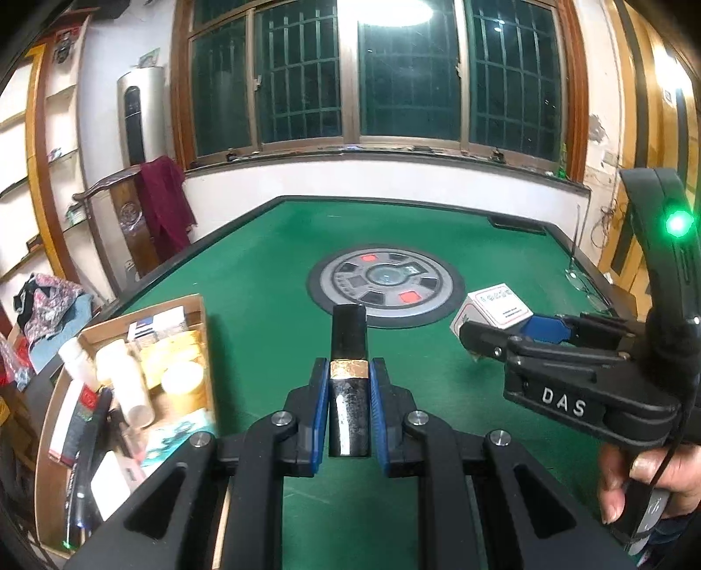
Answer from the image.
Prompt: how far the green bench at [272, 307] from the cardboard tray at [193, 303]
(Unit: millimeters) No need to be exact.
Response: 104 millimetres

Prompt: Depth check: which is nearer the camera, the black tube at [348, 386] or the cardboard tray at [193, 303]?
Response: The black tube

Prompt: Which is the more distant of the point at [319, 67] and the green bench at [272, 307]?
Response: The point at [319, 67]

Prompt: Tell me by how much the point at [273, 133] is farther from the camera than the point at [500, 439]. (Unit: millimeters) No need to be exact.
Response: 1453 millimetres

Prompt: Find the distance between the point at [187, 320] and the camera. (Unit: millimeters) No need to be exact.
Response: 296 millimetres

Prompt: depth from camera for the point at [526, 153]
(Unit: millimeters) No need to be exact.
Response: 1146 millimetres

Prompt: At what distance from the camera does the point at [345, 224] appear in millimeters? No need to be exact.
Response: 594 millimetres

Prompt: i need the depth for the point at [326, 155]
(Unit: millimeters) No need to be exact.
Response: 1340 millimetres

